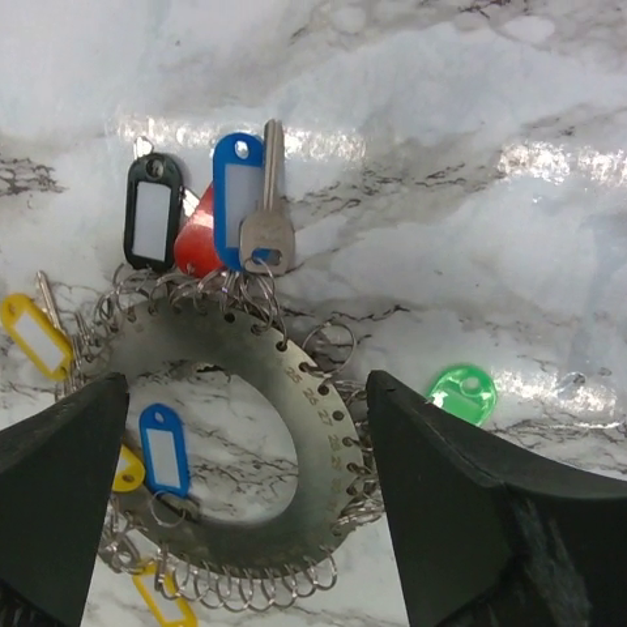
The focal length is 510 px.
Measuring in pixels up from the bottom edge of the photo, is the red tag located at (196,257) at a lesser height than the blue tag located at (161,425)?
=> no
Hit the green tag located at (463,391) sideways toward the farthest side edge of the frame. Which way is that, left or right?
=> left
Suppose the red tag located at (196,257) got nudged directly away from the green tag located at (463,391). Would it move to the left or right in the image?
=> left
If the robot pushed the blue tag located at (161,425) sideways toward the yellow tag located at (45,345), would it push to the right or left, as seen by the camera?
=> left
Which way do you tap the red tag located at (196,257), left or right in this view, to open the gap between it and the yellow tag located at (45,345)?
=> right
